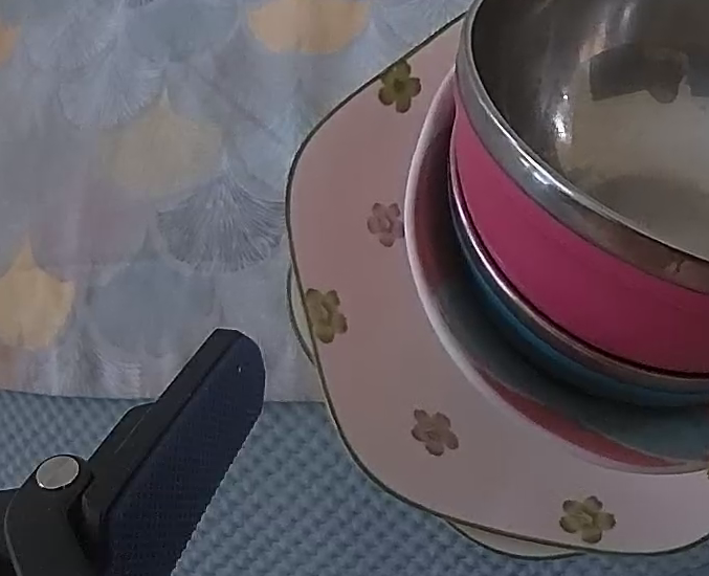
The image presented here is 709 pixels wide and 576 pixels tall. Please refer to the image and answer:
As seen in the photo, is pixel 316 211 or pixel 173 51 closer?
pixel 316 211

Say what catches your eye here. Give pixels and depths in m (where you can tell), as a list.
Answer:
- pink bowl (588, 248)
- blue bowl (535, 342)
- pink flowered plate (368, 290): 0.203 m
- shallow pink-and-blue dish (640, 442)

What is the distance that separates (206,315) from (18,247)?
0.100 meters

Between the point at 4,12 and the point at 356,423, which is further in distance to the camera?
the point at 4,12

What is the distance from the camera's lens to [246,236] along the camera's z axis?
0.836ft

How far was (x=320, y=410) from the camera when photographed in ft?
0.774

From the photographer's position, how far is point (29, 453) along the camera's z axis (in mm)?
244

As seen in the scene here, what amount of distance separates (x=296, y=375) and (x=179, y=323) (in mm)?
51

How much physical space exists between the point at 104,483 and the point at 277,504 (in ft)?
0.518

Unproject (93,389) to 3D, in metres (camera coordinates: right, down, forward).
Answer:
(-0.107, 0.044, 0.247)

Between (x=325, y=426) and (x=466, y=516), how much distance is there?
72mm

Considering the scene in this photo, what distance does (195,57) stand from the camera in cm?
27.8

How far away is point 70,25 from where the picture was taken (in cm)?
29.1

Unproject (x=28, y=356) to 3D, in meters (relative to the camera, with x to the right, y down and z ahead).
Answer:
(-0.142, 0.035, 0.253)

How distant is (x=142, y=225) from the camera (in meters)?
0.261

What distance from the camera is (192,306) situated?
250 millimetres

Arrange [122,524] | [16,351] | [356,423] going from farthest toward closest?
[16,351], [356,423], [122,524]

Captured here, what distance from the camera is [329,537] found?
0.225m
